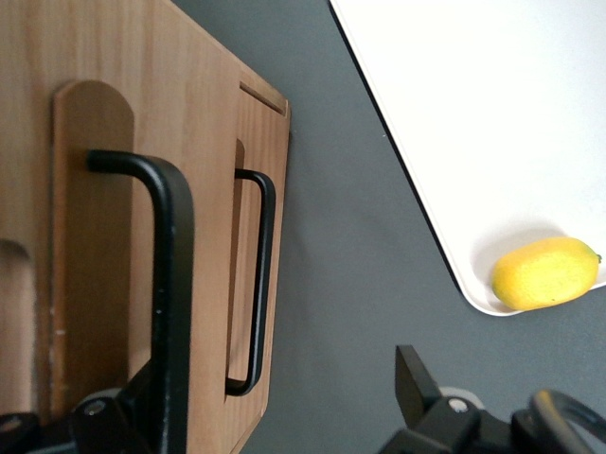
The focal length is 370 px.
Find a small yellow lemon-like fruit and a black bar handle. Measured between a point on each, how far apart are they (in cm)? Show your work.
Small yellow lemon-like fruit: at (550, 271), depth ≈ 29.0 cm
Black bar handle: at (167, 184), depth ≈ 11.3 cm
Gap across the image ≈ 24.4 cm
Depth gap = 29.0 - 11.3 = 17.7 cm
Total distance = sqrt(gap across the image^2 + depth gap^2) = sqrt(24.4^2 + 17.7^2) = 30.1 cm
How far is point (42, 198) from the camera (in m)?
0.11
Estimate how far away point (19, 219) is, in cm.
10.6
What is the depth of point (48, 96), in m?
0.11
